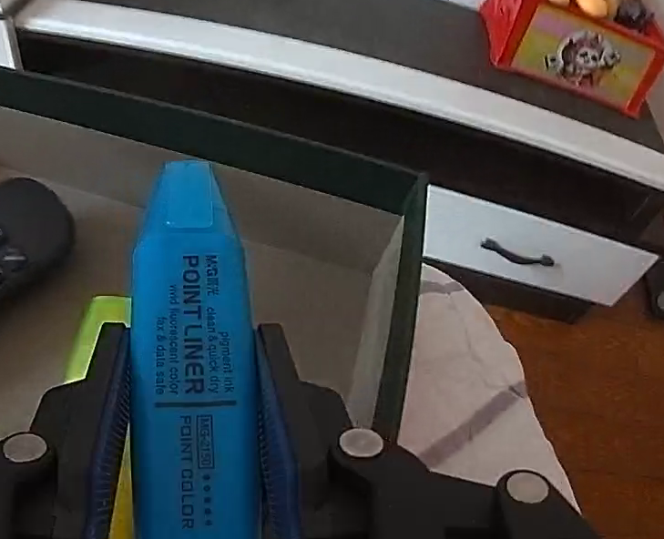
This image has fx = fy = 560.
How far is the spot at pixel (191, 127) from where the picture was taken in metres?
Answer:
0.174
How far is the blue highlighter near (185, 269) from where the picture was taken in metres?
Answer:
0.115
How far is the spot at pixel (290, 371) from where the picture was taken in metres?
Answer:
0.101
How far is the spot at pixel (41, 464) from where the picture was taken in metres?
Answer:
0.069
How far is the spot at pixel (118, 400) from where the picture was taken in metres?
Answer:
0.092
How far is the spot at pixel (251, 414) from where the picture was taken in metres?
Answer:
0.103
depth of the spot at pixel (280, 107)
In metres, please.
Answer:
0.844
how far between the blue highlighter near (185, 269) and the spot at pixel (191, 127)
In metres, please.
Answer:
0.076
